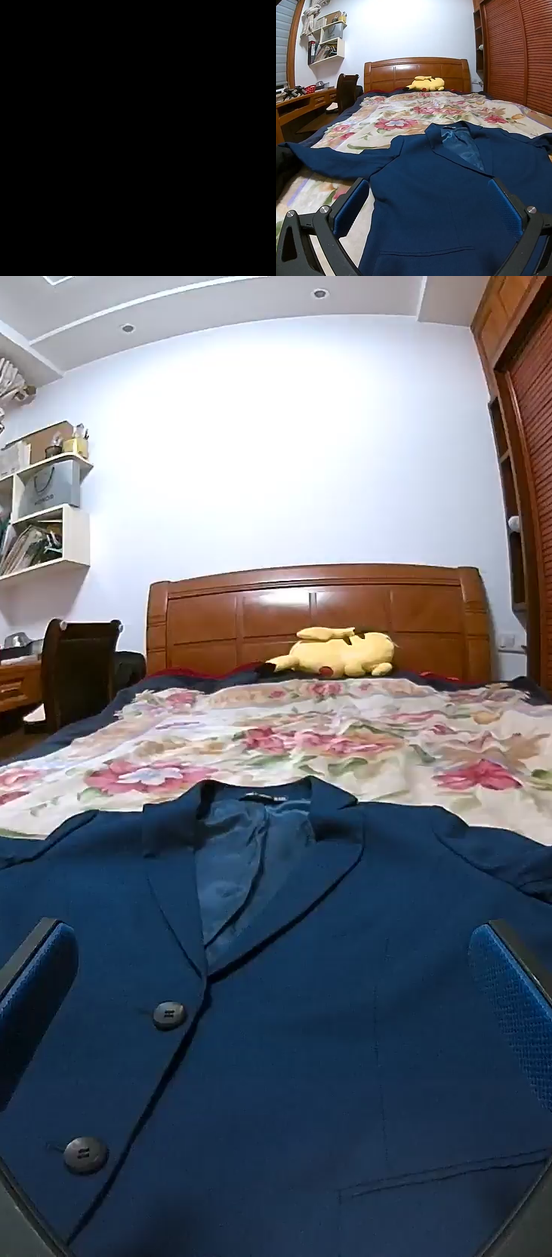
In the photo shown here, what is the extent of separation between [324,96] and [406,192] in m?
1.679

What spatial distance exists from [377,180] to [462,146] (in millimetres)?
263

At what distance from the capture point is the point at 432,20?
1527 millimetres

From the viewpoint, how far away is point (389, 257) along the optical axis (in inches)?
4.90

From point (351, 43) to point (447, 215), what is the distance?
2243mm

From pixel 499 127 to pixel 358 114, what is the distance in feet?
2.904

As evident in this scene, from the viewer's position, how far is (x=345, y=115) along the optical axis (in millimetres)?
940

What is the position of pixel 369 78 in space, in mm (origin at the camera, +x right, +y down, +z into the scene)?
(-603, -784, 1718)

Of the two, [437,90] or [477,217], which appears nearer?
[477,217]

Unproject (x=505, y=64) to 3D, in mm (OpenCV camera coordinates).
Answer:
(932, -778, 1110)

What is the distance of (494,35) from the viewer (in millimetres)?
1146

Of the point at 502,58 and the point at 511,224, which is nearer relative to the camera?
the point at 511,224

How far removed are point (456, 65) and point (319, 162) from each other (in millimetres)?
1978

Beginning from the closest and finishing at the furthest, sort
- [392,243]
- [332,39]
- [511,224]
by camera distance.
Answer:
[511,224], [392,243], [332,39]

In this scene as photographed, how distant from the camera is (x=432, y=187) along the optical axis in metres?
0.239

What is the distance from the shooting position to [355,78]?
135.0 centimetres

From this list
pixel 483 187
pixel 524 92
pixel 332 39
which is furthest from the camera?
pixel 332 39

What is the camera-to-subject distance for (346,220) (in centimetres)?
6.9

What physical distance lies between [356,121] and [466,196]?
73.2 cm

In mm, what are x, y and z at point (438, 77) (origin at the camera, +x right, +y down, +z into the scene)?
(286, -745, 1637)

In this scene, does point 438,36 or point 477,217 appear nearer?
point 477,217

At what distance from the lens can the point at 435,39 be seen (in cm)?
164.8

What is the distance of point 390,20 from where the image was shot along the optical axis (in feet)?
4.904
